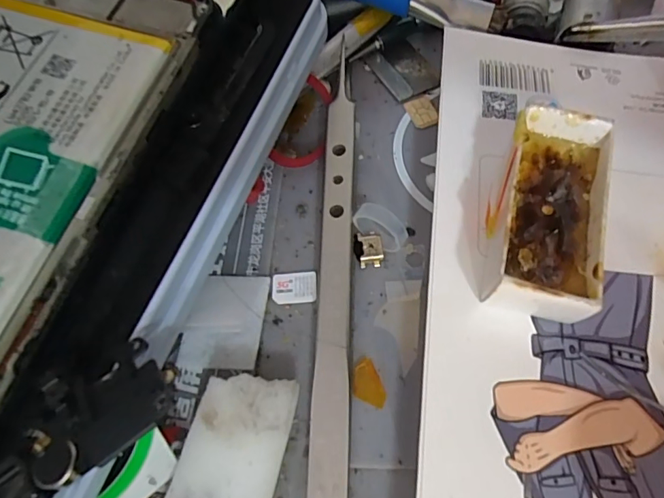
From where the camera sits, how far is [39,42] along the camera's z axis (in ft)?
0.375

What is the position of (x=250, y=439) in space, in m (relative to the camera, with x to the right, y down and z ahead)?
(-0.017, 0.041, 0.100)

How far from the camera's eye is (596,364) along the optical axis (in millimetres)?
97

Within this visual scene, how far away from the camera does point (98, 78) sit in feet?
0.359

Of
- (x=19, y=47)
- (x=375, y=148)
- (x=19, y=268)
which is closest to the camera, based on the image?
(x=19, y=268)

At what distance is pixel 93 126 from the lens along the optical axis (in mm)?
105

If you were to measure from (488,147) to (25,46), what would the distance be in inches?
4.63

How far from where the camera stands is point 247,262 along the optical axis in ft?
0.440

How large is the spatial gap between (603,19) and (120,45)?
5.56 inches

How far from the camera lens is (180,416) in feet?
0.380

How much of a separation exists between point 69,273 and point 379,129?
0.099 metres

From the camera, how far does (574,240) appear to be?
0.323 feet

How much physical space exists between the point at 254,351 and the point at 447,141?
0.254 feet

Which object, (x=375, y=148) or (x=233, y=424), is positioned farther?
(x=375, y=148)

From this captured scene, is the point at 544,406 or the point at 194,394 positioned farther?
the point at 194,394

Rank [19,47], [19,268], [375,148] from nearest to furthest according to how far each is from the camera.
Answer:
[19,268] → [19,47] → [375,148]

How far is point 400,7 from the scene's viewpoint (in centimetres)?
15.0

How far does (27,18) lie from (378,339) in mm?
118

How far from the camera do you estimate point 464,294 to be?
0.346 ft

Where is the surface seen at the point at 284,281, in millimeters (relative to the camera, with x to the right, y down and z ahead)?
(-13, 9, 130)

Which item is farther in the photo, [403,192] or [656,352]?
[403,192]

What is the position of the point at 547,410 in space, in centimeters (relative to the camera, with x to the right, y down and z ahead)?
(4.6, 3.5, 9.3)

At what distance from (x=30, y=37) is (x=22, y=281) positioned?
0.063 metres
